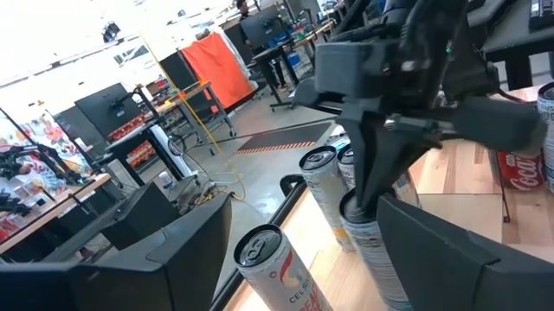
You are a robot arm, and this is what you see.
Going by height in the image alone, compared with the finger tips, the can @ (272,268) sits lower.
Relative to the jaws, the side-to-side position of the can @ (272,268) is 17mm to the left.
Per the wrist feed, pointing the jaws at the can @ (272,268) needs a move down.
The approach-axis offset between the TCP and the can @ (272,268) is 110mm.
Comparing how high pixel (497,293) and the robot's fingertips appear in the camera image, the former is lower.
